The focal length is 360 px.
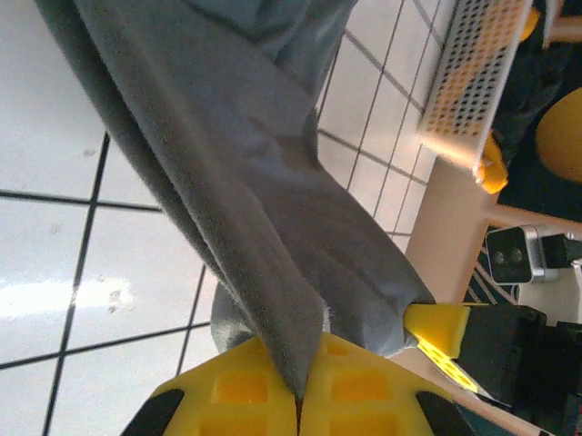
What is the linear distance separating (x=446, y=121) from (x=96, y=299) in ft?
1.629

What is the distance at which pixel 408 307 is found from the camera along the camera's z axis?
0.241 m

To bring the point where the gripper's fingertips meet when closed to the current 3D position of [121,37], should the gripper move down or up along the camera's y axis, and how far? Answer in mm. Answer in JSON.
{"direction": "up", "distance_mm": 80}

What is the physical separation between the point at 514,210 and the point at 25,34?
0.744 m

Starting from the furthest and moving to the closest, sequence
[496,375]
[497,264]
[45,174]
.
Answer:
[497,264] → [496,375] → [45,174]

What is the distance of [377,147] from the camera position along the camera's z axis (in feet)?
1.577

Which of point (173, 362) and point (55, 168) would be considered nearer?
point (55, 168)

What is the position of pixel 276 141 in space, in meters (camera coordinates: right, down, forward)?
(-0.010, -0.064, 0.290)

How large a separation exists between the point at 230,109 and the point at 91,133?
0.094 meters

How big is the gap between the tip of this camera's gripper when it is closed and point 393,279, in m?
0.168

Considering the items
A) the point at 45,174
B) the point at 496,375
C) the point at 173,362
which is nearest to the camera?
the point at 45,174

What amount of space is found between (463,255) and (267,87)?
23.27 inches

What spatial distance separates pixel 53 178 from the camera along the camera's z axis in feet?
0.640

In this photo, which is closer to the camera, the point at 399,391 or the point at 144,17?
the point at 399,391

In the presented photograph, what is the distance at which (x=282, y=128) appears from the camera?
0.973 feet

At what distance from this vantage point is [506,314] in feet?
0.728

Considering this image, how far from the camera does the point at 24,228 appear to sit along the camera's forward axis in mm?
191

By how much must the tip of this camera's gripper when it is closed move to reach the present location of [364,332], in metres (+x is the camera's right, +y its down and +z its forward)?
(0.042, 0.031, 0.113)

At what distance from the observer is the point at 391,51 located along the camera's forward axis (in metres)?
0.434

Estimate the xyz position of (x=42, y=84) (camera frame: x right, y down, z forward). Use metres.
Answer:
(-0.124, -0.069, 0.179)

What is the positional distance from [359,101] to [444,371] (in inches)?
11.50

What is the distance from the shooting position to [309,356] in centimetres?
7.5

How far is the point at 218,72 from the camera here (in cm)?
24.5

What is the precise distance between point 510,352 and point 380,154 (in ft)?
1.054

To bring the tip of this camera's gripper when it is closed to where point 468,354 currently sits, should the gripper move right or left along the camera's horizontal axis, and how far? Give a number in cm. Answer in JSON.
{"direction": "right", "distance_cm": 10.7}

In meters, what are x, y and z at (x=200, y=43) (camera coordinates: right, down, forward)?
(-0.058, -0.115, 0.232)

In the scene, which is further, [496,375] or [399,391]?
[496,375]
